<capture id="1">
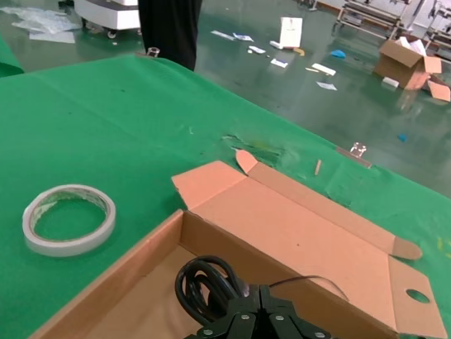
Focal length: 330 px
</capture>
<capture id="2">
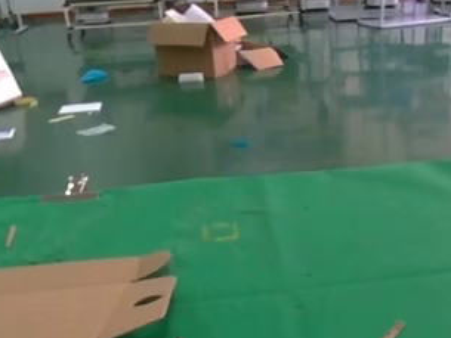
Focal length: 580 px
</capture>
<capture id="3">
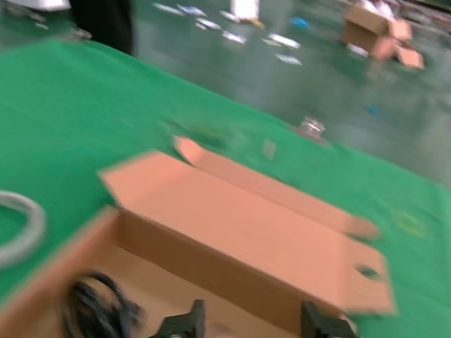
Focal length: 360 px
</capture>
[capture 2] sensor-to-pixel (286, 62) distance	4.81m
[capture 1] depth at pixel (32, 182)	0.40m
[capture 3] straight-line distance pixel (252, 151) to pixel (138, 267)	0.29m
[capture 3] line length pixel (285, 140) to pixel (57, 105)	0.38m
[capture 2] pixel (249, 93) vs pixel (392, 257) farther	Pixel (249, 93)
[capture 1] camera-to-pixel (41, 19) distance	2.76m
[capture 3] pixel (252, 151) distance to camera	0.58m
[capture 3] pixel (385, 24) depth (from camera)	3.62m
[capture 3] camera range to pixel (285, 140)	0.64m
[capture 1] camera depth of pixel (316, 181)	0.54m
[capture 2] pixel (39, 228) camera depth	0.69m
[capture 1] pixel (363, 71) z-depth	3.98m
